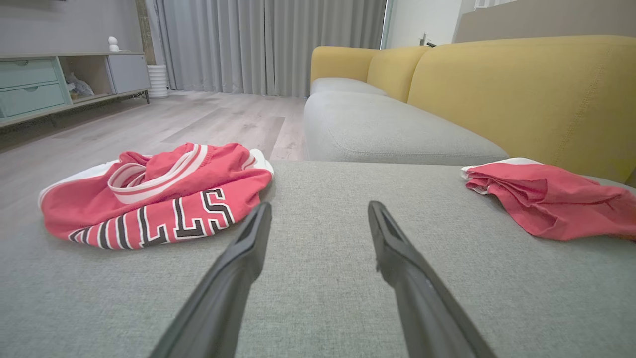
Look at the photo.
Prompt: Could you figure out which of point (286, 232) and the low cabinet at (60, 80) is farther away?
Response: the low cabinet at (60, 80)

Prompt: I'm wondering how far point (196, 115) is from the low cabinet at (60, 80). Round it.
Response: approximately 3 ft

Prompt: From where this photo was taken, how far away is point (411, 152)? Round it.
Response: approximately 2 ft

Prompt: depth check: point (193, 170) vs point (101, 70), which is farther
Response: point (101, 70)

Prompt: 3.2 ft: is point (98, 47) farther than that from the camera? Write 1 for yes and 0 for no.
Response: 1

Prompt: i need the depth for point (184, 24)
Round it.
Response: approximately 10 ft

Prompt: If I'm looking through this camera, how far away is point (196, 115)? Round it.
Response: approximately 7 ft

Prompt: Determine the distance from point (98, 47) to point (184, 24). Round it.
Response: approximately 4 ft

